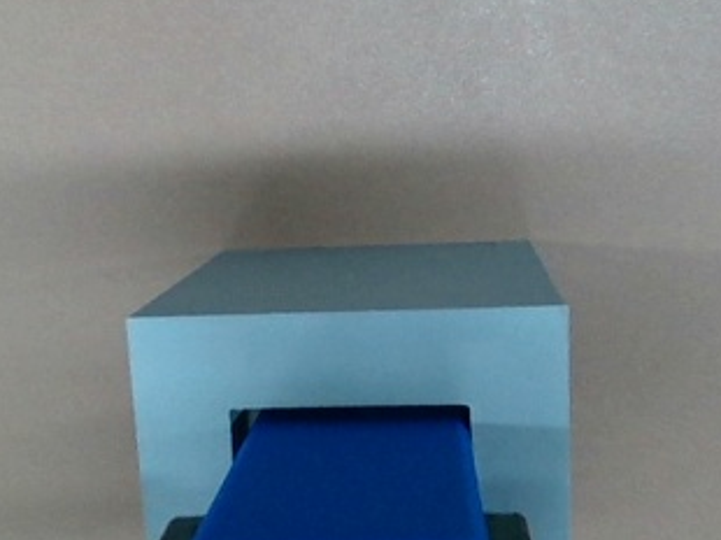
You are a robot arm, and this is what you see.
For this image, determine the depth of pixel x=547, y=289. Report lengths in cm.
Roughly 19.2 cm.
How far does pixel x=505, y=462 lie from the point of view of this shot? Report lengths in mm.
That's 186 mm.
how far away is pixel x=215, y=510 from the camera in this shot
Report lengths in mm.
Around 147 mm.
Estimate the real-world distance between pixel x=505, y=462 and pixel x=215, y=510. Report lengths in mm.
Estimated: 66 mm.
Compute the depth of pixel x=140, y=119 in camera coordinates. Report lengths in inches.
Close to 10.0 in.
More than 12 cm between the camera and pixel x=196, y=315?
yes
